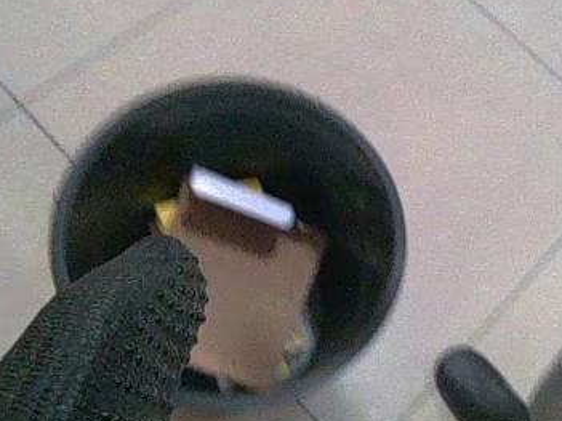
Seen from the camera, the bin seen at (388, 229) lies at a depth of forty-nine centimetres.
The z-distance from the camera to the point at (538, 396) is forty-six centimetres.
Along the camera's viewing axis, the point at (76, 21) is seventy-nine centimetres out.
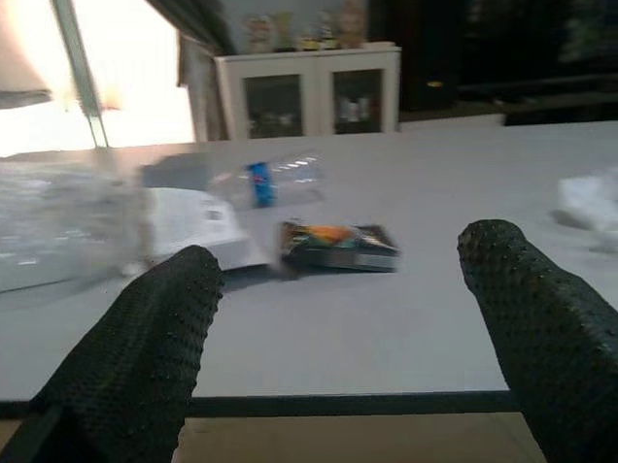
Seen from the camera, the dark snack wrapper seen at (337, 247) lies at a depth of thirty-one centimetres.
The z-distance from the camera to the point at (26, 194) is thirty-one centimetres.
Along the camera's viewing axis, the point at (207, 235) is twenty-nine centimetres out.
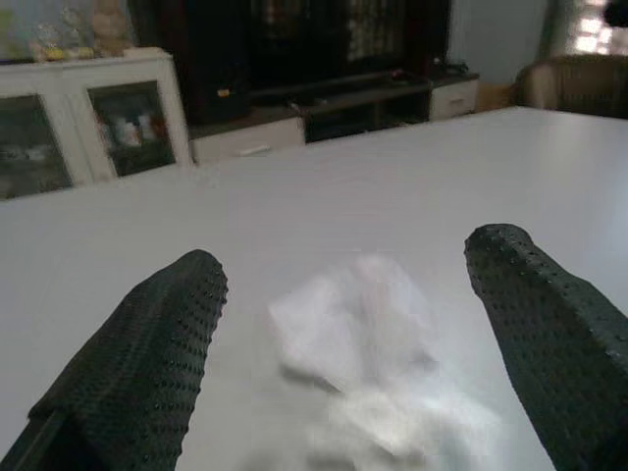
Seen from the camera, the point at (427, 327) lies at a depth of twenty-two centimetres.
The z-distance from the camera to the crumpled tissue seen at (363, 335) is twenty-four centimetres.
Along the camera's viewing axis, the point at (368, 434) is nineteen centimetres out.
